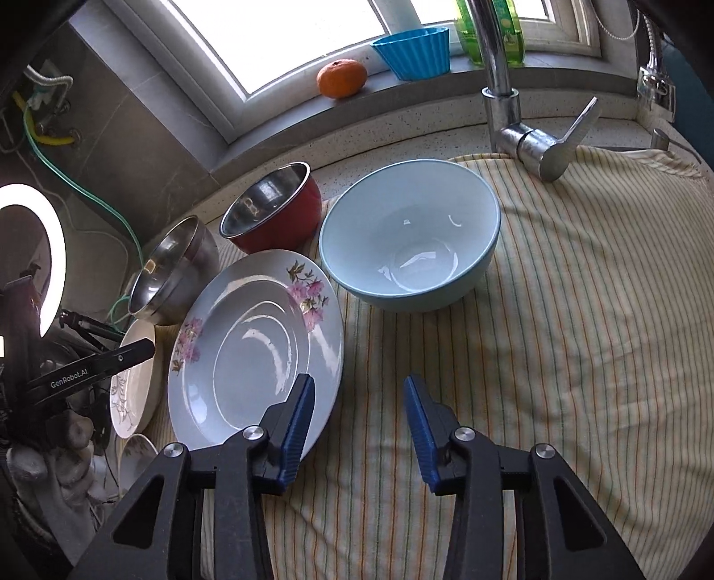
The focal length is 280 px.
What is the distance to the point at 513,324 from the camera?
16.3cm

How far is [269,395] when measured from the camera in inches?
8.26

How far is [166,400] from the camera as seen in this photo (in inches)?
10.90

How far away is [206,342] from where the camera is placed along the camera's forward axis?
0.266 m

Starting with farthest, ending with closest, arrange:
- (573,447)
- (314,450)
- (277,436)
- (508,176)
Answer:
(508,176) → (314,450) → (573,447) → (277,436)

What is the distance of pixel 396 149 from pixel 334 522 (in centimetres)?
44.6

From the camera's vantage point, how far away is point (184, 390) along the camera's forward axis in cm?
23.6

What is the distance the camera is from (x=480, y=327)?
172 millimetres

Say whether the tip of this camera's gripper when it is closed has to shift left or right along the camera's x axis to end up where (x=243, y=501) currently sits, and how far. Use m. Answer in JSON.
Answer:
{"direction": "left", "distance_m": 0.028}

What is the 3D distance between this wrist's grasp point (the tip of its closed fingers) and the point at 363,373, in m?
0.063

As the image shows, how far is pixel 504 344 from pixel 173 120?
1.912 ft

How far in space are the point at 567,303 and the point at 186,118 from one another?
2.050 feet

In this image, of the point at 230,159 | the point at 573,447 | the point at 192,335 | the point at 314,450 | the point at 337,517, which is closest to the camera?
the point at 573,447

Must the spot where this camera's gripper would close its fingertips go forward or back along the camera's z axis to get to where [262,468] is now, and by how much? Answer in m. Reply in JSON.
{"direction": "back", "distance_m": 0.065}

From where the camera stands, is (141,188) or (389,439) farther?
(141,188)

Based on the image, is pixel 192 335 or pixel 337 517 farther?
pixel 192 335

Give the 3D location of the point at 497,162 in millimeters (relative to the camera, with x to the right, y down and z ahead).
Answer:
(140, -149, 224)

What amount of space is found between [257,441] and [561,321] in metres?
0.186

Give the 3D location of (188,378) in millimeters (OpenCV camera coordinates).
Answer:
(-178, 72, 244)

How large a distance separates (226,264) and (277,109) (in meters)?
0.339

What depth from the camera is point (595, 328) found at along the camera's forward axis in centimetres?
13.6

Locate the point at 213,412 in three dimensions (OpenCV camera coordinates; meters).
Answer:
(-0.135, 0.095, 0.219)

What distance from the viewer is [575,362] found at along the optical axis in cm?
13.5

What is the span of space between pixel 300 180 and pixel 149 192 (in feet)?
1.428

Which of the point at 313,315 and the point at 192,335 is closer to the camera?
the point at 313,315

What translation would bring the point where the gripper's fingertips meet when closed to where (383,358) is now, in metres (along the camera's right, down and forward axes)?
(0.016, -0.003, 0.062)

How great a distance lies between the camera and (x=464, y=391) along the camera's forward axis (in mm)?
160
